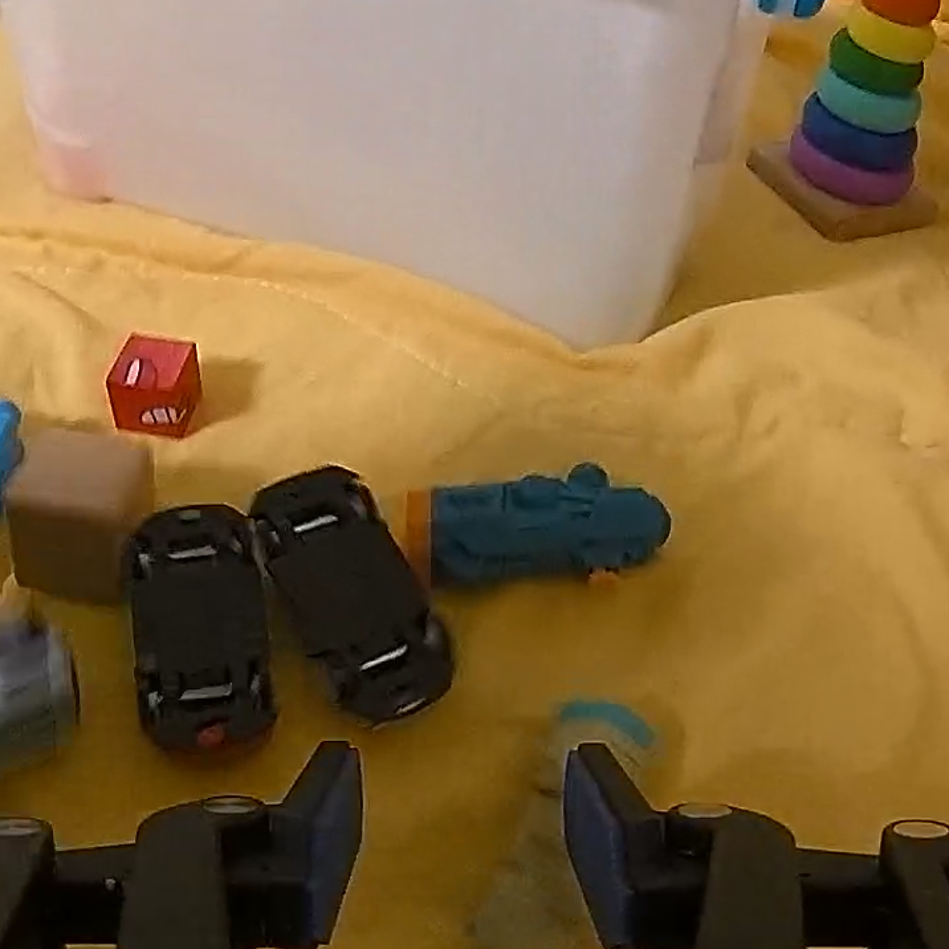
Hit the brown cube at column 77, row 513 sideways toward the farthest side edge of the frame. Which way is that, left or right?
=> right
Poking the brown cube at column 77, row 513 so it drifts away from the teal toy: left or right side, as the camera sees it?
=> right
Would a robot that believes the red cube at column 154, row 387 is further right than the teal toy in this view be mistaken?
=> yes
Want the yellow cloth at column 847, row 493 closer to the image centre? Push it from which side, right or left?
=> right
